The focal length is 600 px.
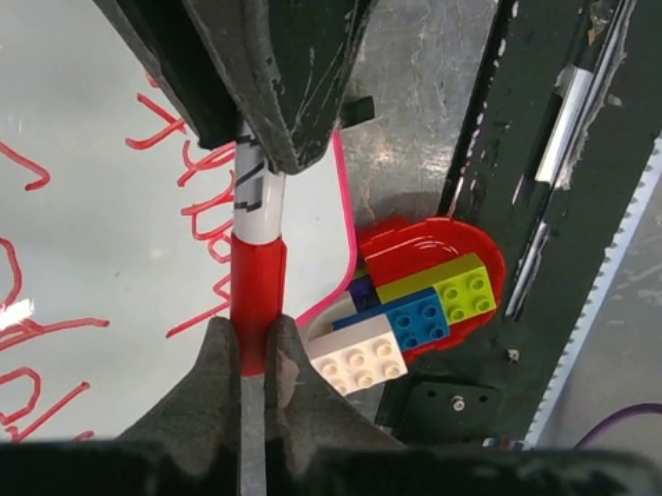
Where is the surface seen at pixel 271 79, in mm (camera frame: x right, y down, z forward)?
(-8, -23, 80)

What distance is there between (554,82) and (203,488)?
371 millimetres

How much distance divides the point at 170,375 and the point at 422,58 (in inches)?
8.81

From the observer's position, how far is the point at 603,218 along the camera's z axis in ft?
1.344

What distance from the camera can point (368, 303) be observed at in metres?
0.386

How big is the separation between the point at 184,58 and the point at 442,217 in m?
0.294

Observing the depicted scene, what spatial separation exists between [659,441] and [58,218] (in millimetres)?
500

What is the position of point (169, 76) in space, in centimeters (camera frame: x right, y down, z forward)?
(-2.5, -2.7, 9.1)

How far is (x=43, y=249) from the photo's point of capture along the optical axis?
0.222 meters

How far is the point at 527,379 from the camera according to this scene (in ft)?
1.509

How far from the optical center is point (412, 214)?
392mm

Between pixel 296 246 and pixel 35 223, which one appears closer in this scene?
pixel 35 223

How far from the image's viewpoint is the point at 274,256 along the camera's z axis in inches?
4.99

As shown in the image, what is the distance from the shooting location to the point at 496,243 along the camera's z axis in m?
0.410

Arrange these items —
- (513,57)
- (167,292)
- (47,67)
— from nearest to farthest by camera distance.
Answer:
1. (47,67)
2. (167,292)
3. (513,57)

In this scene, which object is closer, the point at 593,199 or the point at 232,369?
the point at 232,369

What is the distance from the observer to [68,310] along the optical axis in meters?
0.234

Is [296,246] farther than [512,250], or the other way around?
[512,250]

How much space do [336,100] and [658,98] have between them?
340 millimetres

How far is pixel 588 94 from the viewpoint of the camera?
1.220 feet

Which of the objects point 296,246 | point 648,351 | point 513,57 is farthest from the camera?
point 648,351

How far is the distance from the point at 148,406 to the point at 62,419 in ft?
0.141

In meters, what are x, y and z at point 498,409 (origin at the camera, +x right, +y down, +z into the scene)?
(0.124, 0.122, 0.465)
